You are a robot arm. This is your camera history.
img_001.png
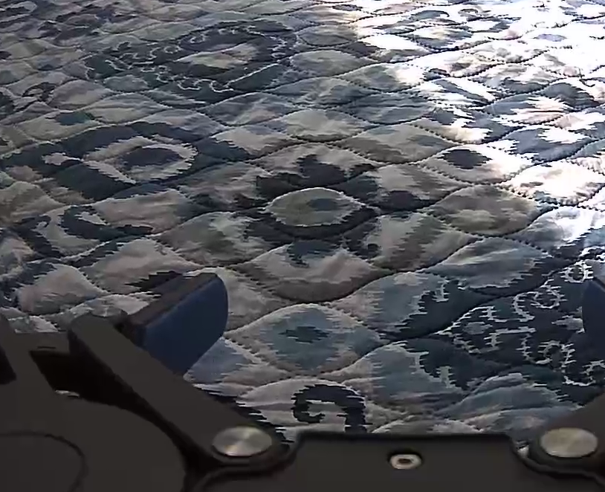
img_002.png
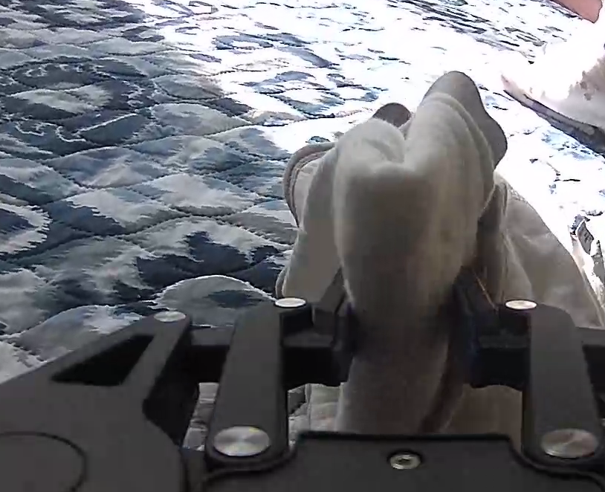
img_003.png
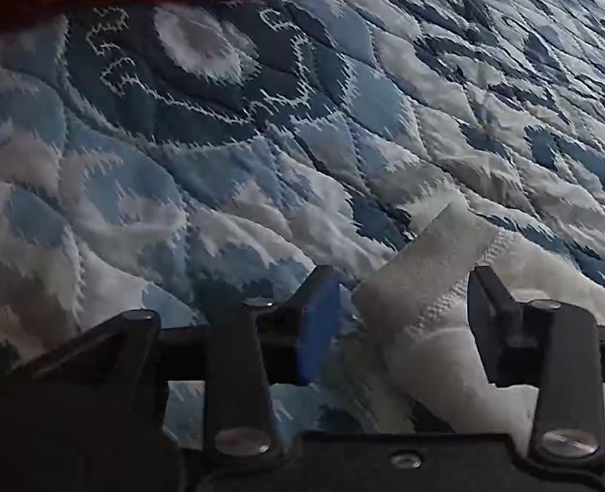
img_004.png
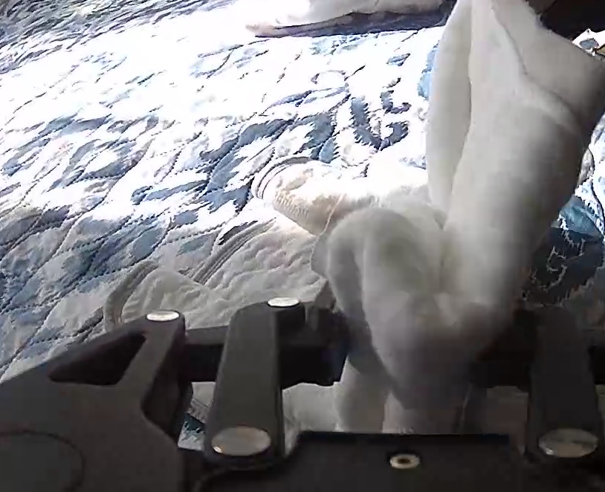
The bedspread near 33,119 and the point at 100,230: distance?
28.1 cm
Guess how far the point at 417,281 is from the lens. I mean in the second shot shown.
12.5 cm
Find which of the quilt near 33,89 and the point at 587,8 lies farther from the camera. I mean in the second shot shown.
the point at 587,8
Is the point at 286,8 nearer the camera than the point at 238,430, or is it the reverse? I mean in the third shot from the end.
the point at 238,430
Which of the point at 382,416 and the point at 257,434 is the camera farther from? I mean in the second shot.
the point at 382,416
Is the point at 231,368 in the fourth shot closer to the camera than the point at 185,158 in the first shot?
yes
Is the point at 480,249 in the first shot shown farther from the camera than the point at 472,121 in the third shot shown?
yes
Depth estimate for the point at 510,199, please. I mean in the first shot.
35.8 cm
